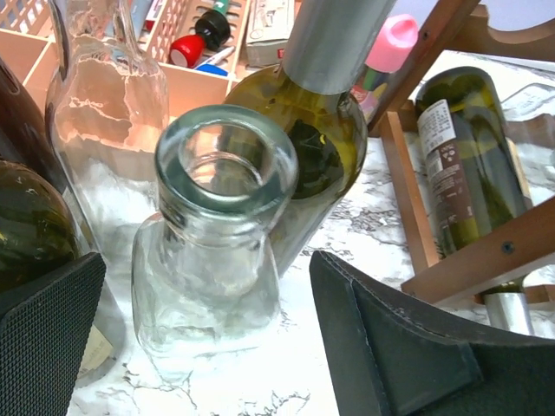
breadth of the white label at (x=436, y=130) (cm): 3.2
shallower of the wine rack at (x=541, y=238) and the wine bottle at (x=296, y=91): wine bottle
